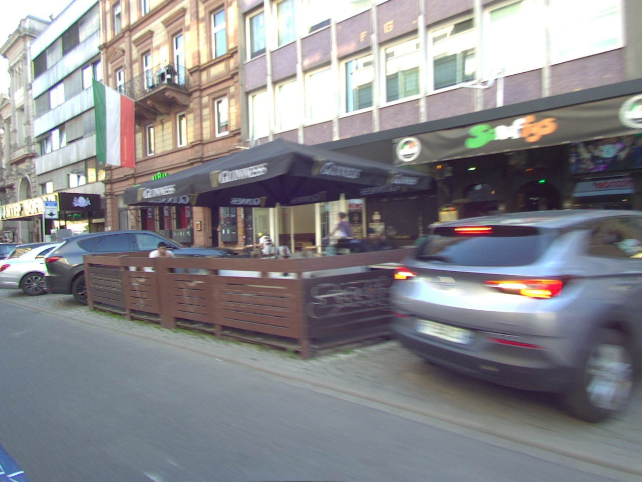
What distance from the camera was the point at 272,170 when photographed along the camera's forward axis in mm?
4660

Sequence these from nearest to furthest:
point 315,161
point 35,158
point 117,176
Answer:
point 315,161 → point 117,176 → point 35,158

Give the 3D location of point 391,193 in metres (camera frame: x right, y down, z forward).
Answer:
(1.43, -0.94, 8.25)

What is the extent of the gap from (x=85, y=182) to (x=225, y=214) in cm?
1484

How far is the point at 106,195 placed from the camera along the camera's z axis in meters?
22.8

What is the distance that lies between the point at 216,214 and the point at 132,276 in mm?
11285

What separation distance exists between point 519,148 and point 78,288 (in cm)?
980

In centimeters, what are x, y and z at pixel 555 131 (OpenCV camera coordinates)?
(418, -190, 738)

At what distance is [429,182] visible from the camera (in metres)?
7.69

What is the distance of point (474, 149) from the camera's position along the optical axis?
8.22m

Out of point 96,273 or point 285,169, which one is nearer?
point 285,169

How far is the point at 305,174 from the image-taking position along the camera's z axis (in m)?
4.83

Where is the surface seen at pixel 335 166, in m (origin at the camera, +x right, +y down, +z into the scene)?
(0.19, -0.95, 5.25)

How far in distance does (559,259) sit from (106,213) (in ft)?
81.2

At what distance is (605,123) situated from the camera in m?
6.98

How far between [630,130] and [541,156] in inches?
93.0

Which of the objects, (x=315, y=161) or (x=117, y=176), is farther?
(x=117, y=176)

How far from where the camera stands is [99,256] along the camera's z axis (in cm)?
846

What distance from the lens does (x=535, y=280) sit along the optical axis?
9.65 feet

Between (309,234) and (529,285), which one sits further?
(309,234)

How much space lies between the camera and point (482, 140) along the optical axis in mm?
8191

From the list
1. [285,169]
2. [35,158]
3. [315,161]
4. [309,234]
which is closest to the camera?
[285,169]

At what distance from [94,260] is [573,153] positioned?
1032cm
